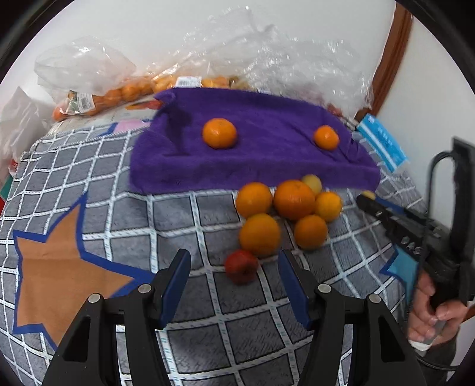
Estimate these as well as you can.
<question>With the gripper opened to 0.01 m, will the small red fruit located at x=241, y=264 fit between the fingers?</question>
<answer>no</answer>
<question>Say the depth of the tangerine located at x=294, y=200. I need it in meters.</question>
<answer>Somewhere near 0.163 m.</answer>
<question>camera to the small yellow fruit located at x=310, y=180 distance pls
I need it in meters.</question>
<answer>Around 0.188 m.</answer>
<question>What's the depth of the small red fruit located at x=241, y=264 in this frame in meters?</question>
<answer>Depth: 0.125 m.</answer>
